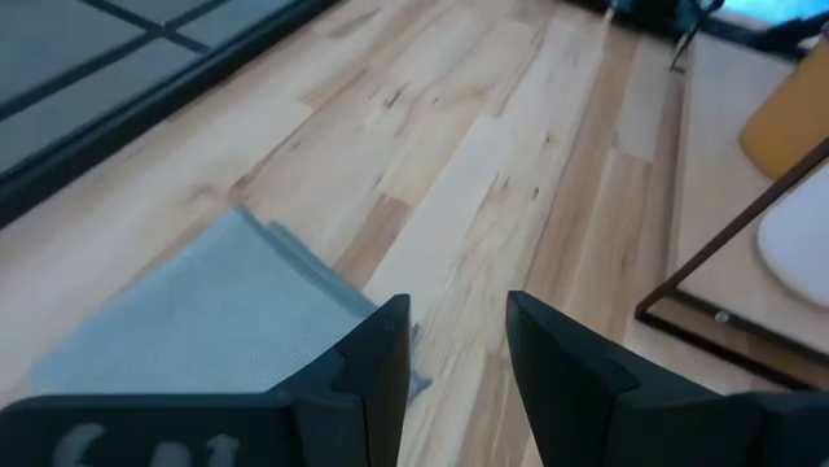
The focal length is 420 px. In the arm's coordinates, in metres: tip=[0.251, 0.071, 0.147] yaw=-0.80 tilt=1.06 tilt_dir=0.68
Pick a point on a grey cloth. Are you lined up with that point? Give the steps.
Grey cloth: at (231, 317)
Going straight down, the gripper lands at: (392, 456)
Offset right in the picture ≈ -0.099 m
Offset up in the picture ≈ 0.066 m
Picture right, in the arm's axes = (cos(yaw), sin(yaw)) = (cos(-0.80), sin(-0.80)) = (0.697, -0.717)
Picture up, in the arm's axes = (-sin(yaw), cos(yaw)) = (0.717, 0.697)
Move = offset right * picture right + offset up * picture up = -0.099 * (0.697, -0.717) + 0.066 * (0.717, 0.697) = (-0.022, 0.117) m
Goal = tip + move = (0.251, 0.071) + (-0.022, 0.117) = (0.229, 0.188) m
Distance to move = sqrt((-0.022)^2 + 0.117^2) = 0.119 m
Lined up (within 0.02 m)? 0.119 >= 0.02, so no
